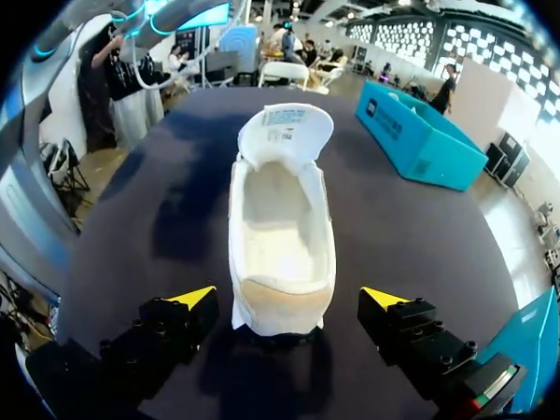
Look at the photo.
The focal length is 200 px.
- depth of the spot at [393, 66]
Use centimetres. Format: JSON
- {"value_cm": 463.5}
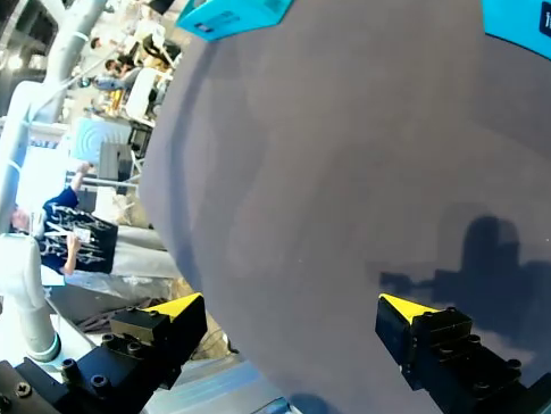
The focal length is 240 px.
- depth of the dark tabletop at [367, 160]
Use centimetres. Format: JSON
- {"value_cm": 27.3}
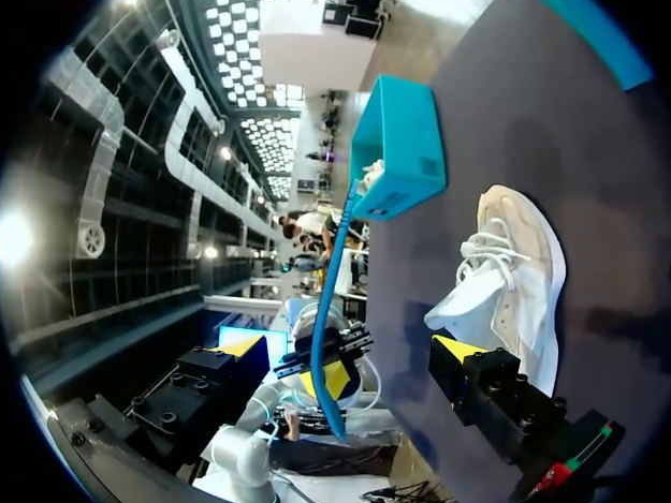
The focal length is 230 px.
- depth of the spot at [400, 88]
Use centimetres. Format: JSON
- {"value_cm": 41.9}
